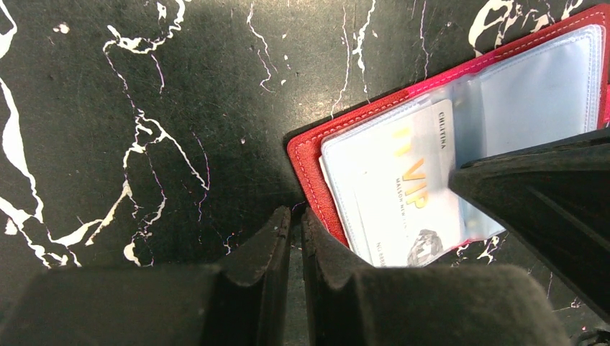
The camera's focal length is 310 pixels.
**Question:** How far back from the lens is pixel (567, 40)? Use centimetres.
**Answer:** 13.9

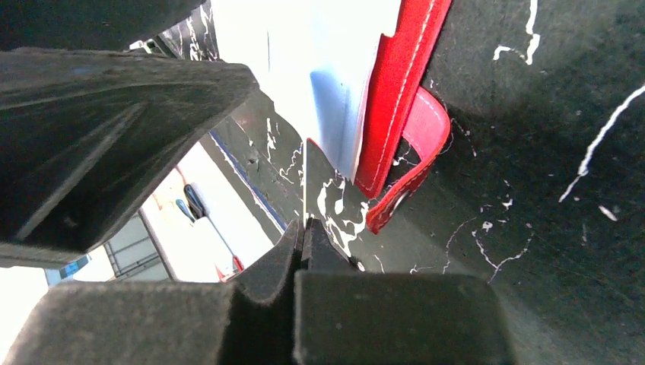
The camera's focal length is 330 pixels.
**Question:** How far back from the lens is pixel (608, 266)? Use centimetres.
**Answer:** 8.8

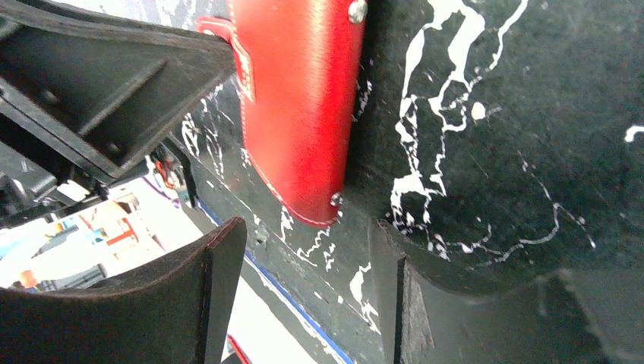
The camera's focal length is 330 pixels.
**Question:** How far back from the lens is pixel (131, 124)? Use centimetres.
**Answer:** 15.1

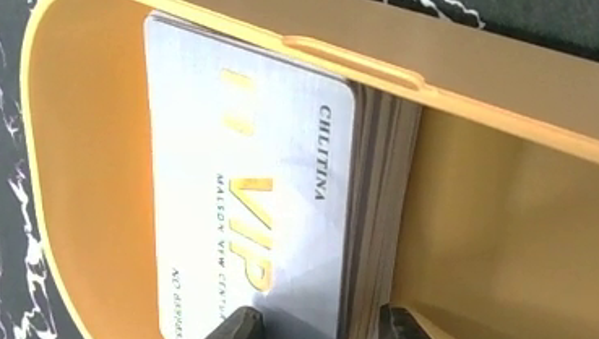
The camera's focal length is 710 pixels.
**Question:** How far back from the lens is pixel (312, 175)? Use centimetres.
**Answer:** 12.8

